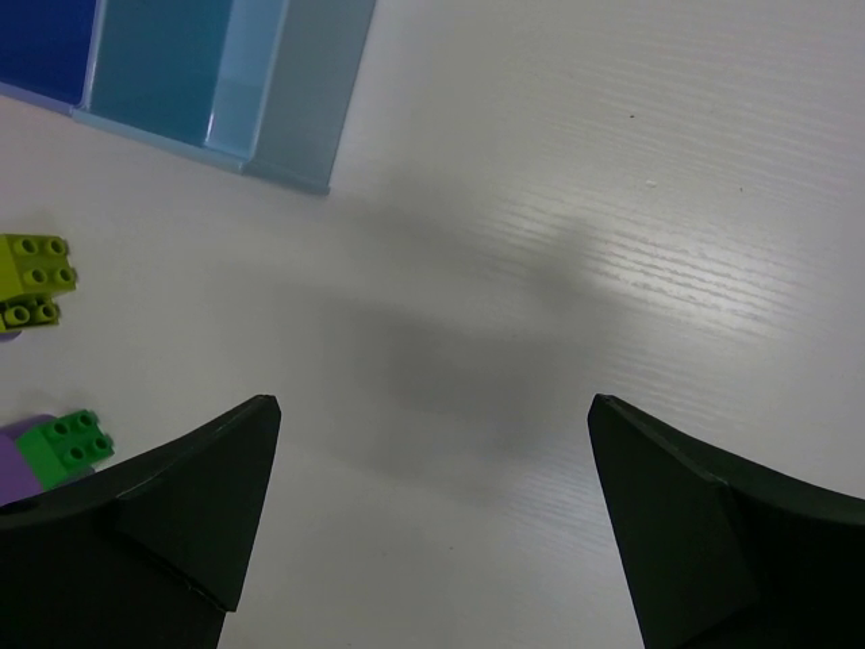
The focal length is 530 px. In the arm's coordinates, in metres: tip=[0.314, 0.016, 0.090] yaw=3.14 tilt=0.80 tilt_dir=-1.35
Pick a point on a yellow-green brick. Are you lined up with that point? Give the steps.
Yellow-green brick: pixel (34, 262)
Spot straight below the gripper: (485, 358)
Offset right in the image ≈ -0.236 m
Offset up in the image ≈ 0.049 m
Image right, in the arm's axes = (cos(yaw), sin(yaw)) = (cos(3.14), sin(3.14)) = (-1.000, 0.002)
Image up, in the arm's axes = (-sin(yaw), cos(yaw)) = (-0.002, -1.000)
Move = offset right · image right + offset up · image up = -0.236 · (-1.000, 0.002) + 0.049 · (-0.002, -1.000) = (0.236, -0.049) m
Goal = tip + move = (0.314, 0.016) + (0.236, -0.049) = (0.550, -0.033) m
Length of the move = √(0.236² + (-0.049)²) = 0.241 m
Lined up (within 0.02 m)? 0.241 ≥ 0.02, so no
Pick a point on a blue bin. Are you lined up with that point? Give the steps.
Blue bin: pixel (233, 84)
Spot straight below the gripper: (485, 358)
Offset right in the image ≈ -0.122 m
Offset up in the image ≈ 0.134 m
Image right, in the arm's axes = (cos(yaw), sin(yaw)) = (cos(3.14), sin(3.14)) = (-1.000, 0.002)
Image up, in the arm's axes = (-sin(yaw), cos(yaw)) = (-0.002, -1.000)
Move = offset right · image right + offset up · image up = -0.122 · (-1.000, 0.002) + 0.134 · (-0.002, -1.000) = (0.122, -0.134) m
Goal = tip + move = (0.314, 0.016) + (0.122, -0.134) = (0.436, -0.118) m
Length of the move = √(0.122² + (-0.134)²) = 0.181 m
Lined up (within 0.02 m)? 0.181 ≥ 0.02, so no
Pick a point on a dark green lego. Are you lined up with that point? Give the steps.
Dark green lego: pixel (68, 445)
Spot straight below the gripper: (485, 358)
Offset right in the image ≈ -0.225 m
Offset up in the image ≈ -0.049 m
Image right, in the arm's axes = (cos(yaw), sin(yaw)) = (cos(3.14), sin(3.14)) = (-1.000, 0.002)
Image up, in the arm's axes = (-sin(yaw), cos(yaw)) = (-0.002, -1.000)
Move = offset right · image right + offset up · image up = -0.225 · (-1.000, 0.002) + (-0.049) · (-0.002, -1.000) = (0.225, 0.049) m
Goal = tip + move = (0.314, 0.016) + (0.225, 0.049) = (0.539, 0.065) m
Length of the move = √(0.225² + 0.049²) = 0.230 m
Lined up (within 0.02 m)? 0.230 ≥ 0.02, so no
